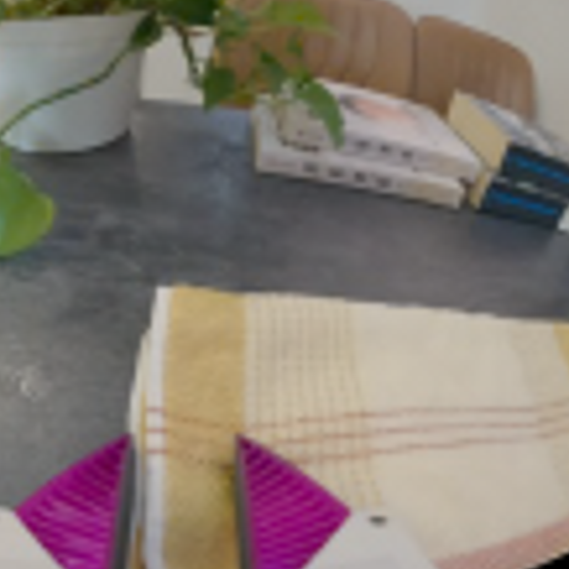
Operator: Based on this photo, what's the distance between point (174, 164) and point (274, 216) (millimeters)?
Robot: Somewhere around 105 millimeters.
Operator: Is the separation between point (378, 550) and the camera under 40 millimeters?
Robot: No.
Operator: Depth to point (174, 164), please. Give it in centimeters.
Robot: Estimated at 38.4 centimeters.
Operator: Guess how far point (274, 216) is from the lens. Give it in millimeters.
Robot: It's about 357 millimeters away.
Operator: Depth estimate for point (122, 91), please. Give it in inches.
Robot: It's 14.3 inches away.
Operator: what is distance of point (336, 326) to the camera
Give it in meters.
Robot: 0.249 meters or so.
